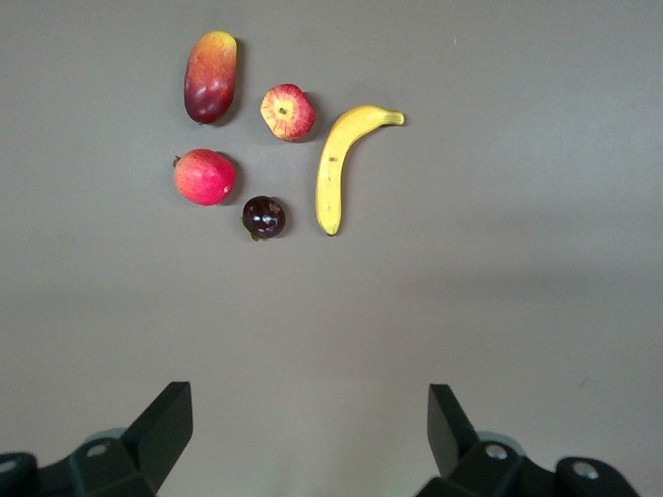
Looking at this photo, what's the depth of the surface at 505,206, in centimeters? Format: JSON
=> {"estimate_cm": 56.3}
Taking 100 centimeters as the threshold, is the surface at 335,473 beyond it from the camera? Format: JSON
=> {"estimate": false}
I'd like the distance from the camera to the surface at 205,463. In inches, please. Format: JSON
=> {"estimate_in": 27.1}
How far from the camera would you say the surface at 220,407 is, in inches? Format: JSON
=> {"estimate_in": 26.2}
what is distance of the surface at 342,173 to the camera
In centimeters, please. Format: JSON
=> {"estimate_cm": 57.9}
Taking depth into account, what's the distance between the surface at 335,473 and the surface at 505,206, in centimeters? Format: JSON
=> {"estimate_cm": 50.7}
